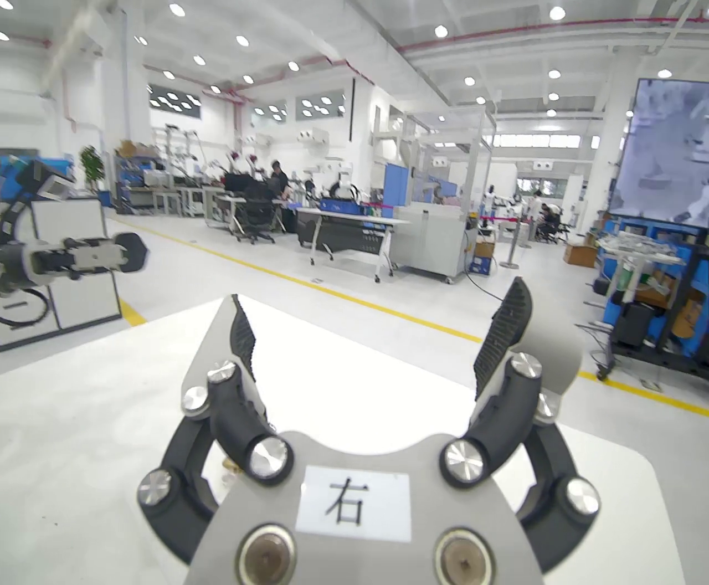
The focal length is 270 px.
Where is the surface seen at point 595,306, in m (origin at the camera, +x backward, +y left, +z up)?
(-2.923, -2.668, -0.341)

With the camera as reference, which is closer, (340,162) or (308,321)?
(308,321)

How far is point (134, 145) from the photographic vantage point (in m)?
4.744

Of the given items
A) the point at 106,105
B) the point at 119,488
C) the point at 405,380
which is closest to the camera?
the point at 119,488

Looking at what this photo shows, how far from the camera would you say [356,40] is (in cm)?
410.9

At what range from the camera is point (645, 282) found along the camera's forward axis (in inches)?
88.89

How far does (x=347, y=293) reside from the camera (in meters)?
2.832

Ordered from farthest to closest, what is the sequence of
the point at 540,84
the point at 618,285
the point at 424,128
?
the point at 540,84
the point at 424,128
the point at 618,285

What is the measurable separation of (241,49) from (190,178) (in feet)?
9.307

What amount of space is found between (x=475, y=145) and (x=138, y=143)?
6.084 metres

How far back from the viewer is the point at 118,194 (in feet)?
16.244

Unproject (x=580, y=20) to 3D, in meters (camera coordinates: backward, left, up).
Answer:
(-3.640, -3.379, 4.002)

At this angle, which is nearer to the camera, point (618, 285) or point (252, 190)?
point (618, 285)

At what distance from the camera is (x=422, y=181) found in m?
3.427

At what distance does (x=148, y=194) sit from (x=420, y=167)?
18.605 ft

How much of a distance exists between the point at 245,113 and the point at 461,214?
6.420m

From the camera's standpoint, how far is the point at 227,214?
5181 mm

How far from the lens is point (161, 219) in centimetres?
562.6

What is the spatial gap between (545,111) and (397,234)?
19.170 ft

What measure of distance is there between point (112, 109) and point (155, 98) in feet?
4.635

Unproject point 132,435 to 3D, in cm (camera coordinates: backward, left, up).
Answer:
(-34.4, 33.5, -23.0)

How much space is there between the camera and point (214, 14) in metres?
3.954

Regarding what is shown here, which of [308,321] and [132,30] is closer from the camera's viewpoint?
[308,321]
